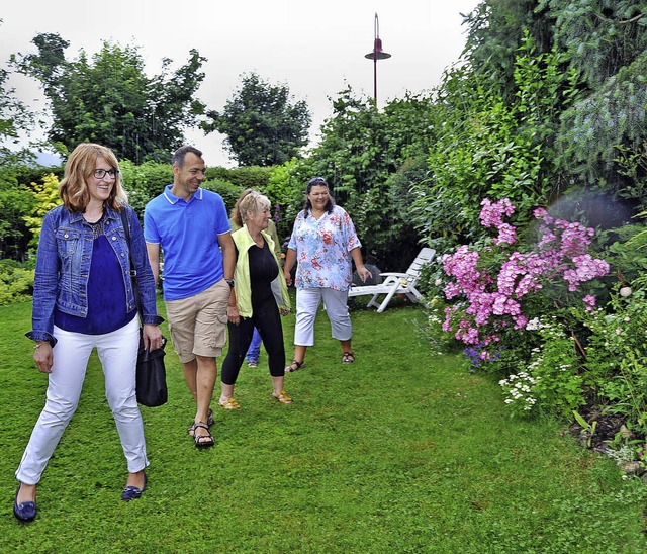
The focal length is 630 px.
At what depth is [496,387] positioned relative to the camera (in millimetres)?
5590

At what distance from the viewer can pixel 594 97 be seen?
5.02 meters

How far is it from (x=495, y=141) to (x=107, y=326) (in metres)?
4.31

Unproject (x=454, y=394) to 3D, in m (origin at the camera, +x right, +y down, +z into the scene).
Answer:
(1.15, 1.03, 5.51)

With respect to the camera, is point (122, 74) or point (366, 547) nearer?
point (366, 547)

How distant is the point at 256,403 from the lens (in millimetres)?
5406

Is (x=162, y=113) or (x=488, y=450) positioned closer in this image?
(x=488, y=450)

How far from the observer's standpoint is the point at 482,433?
4.60 m

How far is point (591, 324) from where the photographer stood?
15.1 feet

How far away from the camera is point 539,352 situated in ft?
17.3

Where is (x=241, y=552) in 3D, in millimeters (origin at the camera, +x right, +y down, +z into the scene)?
(-419, 1400, 3188)

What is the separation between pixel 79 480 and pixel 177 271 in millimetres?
1487

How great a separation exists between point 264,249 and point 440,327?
2677mm

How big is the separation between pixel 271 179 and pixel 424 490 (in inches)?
361

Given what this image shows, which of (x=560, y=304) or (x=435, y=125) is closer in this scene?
(x=560, y=304)

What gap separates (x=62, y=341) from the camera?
10.8 feet

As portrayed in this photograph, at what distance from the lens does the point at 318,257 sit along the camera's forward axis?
631cm

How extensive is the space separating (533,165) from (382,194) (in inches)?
162

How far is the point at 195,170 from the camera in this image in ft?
14.1

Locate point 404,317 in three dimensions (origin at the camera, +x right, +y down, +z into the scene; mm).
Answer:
(1156, 581, 8906)

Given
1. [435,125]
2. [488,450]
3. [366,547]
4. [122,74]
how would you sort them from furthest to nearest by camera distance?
[122,74], [435,125], [488,450], [366,547]

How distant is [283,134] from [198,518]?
121 ft

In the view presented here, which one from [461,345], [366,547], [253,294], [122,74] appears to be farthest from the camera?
[122,74]
